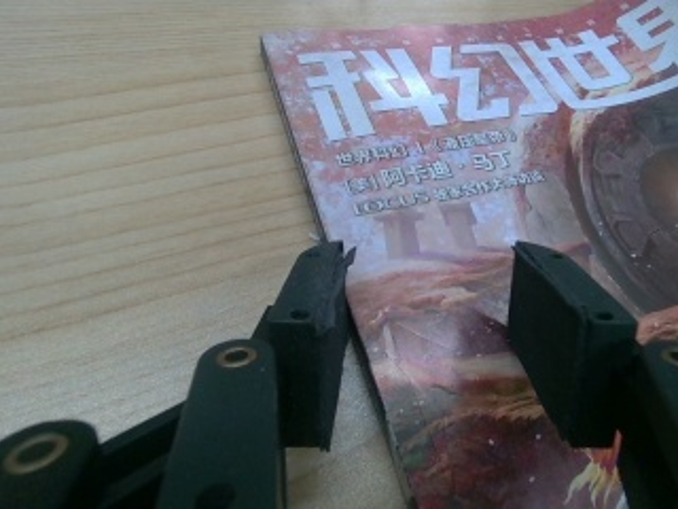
Which has more distance from the camera: the spot at pixel (337, 442) or the spot at pixel (323, 45)? -> The spot at pixel (323, 45)
Tell me whether the spot at pixel (119, 391) is closer to the camera than the spot at pixel (297, 191). (yes/no) -> Yes
Could you work out the distance between the spot at pixel (323, 45) and the spot at pixel (268, 342)? Use centimeters. -> 12.3 centimetres
Any idea how far the spot at pixel (388, 308) is from the spot at pixel (119, 391)? Use centimeters. -> 6.1 centimetres
How much extra depth does the spot at pixel (340, 227) have over the spot at pixel (268, 342)? Use centimeters. -> 5.0 centimetres
What is the depth value of the spot at pixel (388, 308)? Use centimeters. -> 10.9 centimetres
